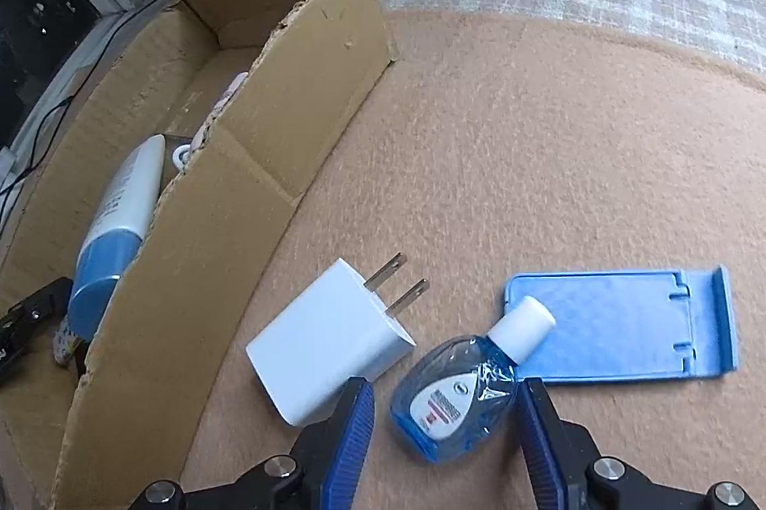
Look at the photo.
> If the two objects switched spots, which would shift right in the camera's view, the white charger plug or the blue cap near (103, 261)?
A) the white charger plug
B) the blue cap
B
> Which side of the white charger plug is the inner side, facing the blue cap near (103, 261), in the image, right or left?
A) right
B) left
B
